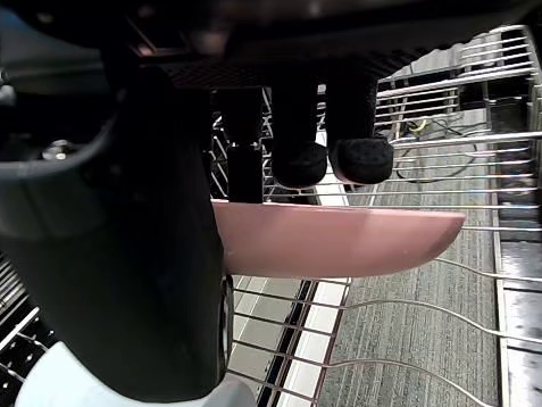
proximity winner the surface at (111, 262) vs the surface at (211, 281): The surface at (111, 262).
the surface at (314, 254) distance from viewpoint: 11.3 centimeters.
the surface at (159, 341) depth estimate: 6.7 centimeters.
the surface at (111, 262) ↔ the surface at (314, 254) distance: 7.1 centimeters.
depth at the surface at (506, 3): 5.3 centimeters.
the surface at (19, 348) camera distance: 24.6 centimeters.
